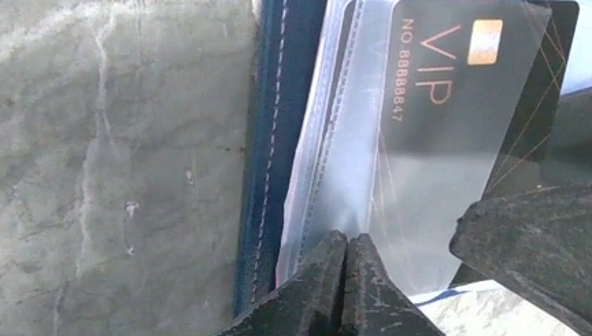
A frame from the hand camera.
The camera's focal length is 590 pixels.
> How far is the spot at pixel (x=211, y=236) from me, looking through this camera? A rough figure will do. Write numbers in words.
fourteen centimetres
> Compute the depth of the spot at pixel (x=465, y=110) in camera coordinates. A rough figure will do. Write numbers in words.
fifteen centimetres
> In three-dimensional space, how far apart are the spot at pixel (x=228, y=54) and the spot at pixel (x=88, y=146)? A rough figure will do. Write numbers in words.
three centimetres
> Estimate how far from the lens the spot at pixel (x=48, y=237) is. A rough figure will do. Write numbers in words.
twelve centimetres
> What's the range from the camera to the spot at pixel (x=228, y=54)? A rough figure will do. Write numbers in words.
thirteen centimetres
